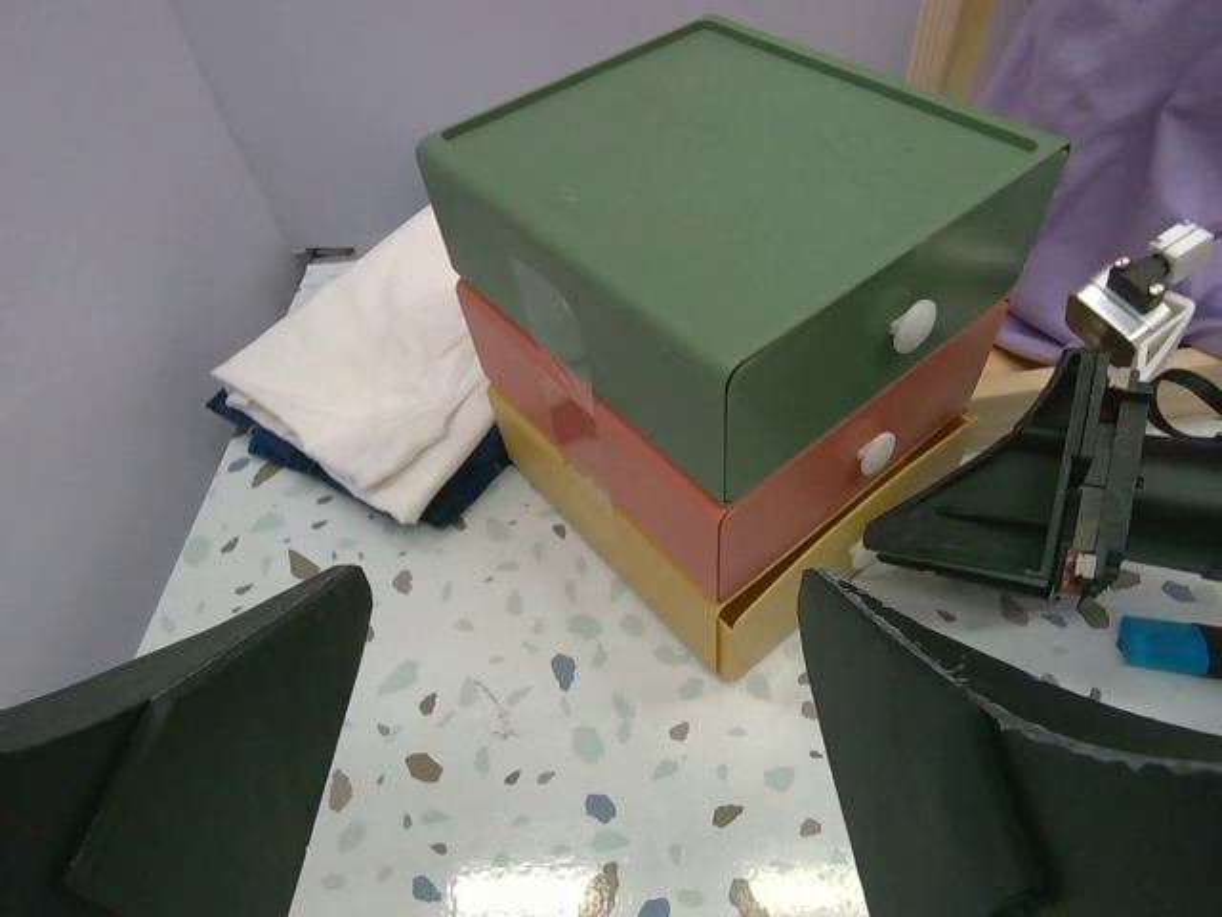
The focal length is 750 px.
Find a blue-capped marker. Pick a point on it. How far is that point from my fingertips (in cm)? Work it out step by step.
Where the fingertips would meet: at (581, 587), depth ≈ 14.8 cm
Blue-capped marker: at (1180, 648), depth ≈ 36.2 cm
Ahead = object depth - fingertip depth = 36.2 - 14.8 = 21.4 cm
Right of the fingertips ≈ 28.3 cm
Down from the fingertips ≈ 6.6 cm
Distance = √(ahead² + right² + down²) = √(21.4² + 28.3² + 6.6²) = 36.1 cm
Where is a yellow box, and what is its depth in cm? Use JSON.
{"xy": [732, 635], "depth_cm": 34.4}
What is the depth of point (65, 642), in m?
0.417
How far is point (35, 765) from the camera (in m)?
0.064
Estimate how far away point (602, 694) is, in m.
0.389
